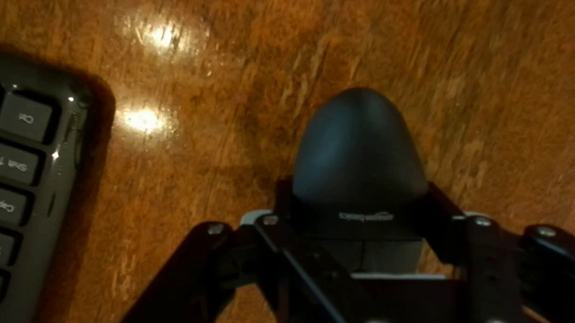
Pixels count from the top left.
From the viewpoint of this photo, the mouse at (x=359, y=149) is 5.6 in away.
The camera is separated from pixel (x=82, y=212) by 6.6 in.
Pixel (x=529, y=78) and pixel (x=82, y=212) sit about 8.9 in from each other.
